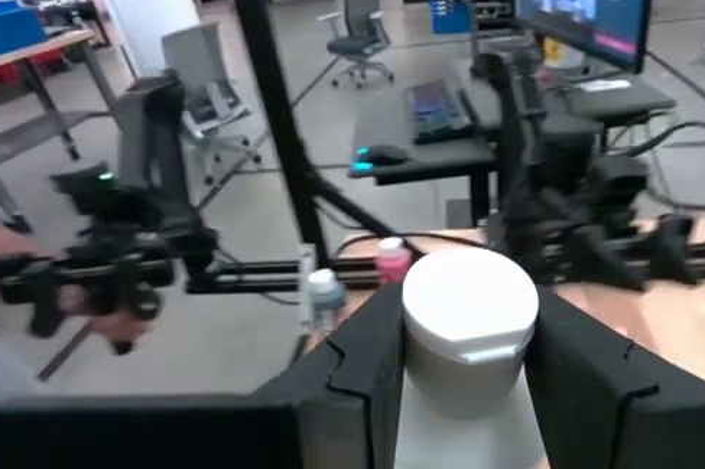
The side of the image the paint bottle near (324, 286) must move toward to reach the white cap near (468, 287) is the right.
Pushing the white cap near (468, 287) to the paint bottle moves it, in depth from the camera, farther
